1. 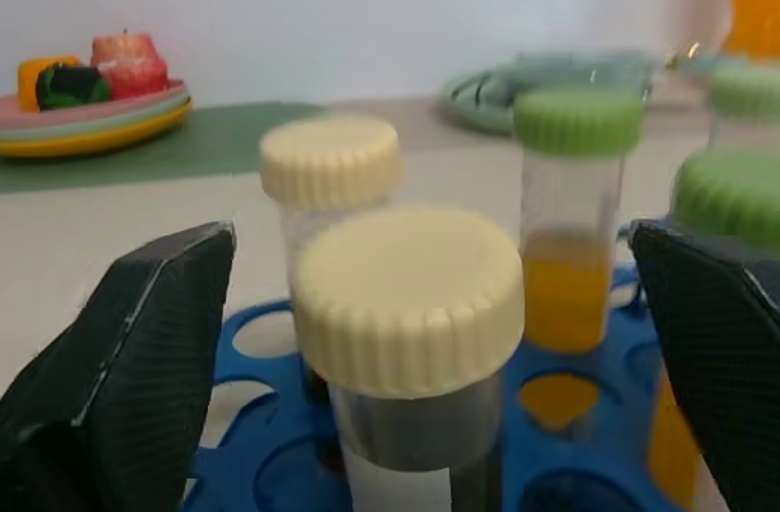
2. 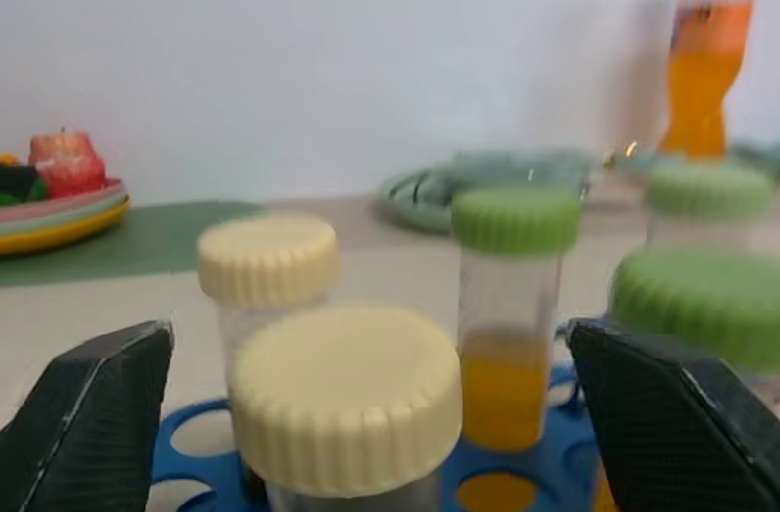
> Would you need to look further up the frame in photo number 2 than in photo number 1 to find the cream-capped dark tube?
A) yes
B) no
B)
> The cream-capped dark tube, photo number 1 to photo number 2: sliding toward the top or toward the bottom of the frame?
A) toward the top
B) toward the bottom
B)
